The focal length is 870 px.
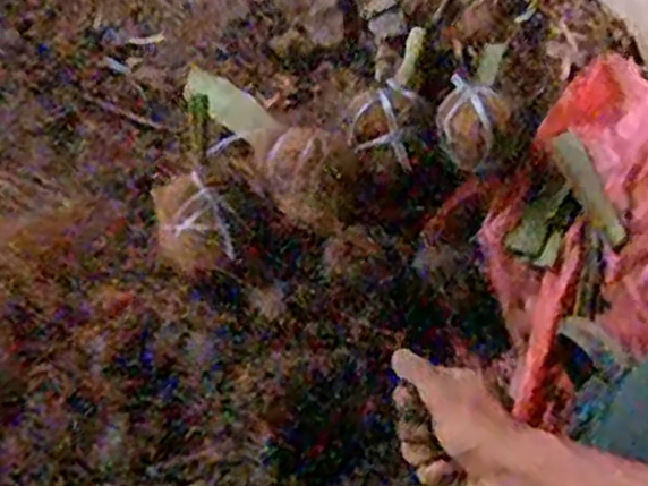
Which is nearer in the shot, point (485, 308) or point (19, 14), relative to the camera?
point (485, 308)

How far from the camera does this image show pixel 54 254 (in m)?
0.767

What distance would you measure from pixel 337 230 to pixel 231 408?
0.170 m

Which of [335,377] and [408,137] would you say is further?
[408,137]

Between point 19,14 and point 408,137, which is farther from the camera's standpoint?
point 19,14

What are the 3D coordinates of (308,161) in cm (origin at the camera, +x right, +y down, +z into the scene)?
(-1.3, -7.3, 76.8)

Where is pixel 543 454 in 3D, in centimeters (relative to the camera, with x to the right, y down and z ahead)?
(13.4, 12.8, 54.1)

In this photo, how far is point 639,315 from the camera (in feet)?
2.451

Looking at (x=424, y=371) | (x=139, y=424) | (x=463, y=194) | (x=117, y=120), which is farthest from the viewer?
(x=117, y=120)

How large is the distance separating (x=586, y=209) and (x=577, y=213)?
0.016 metres

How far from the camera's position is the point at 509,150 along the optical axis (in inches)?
31.00

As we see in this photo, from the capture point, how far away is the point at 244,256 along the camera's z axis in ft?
2.451

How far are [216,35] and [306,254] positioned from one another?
32.5 centimetres

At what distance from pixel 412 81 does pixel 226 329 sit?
0.293 metres

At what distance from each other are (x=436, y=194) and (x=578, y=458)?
1.013 feet

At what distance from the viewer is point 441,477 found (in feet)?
2.011

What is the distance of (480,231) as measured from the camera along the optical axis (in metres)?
0.775

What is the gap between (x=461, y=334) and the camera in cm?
74.5

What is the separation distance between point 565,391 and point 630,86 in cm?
32.2

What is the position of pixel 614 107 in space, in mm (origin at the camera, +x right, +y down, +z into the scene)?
(286, -133, 832)

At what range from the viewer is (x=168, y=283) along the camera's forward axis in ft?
2.496

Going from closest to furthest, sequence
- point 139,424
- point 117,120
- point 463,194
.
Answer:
1. point 139,424
2. point 463,194
3. point 117,120

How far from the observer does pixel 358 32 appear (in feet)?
3.018
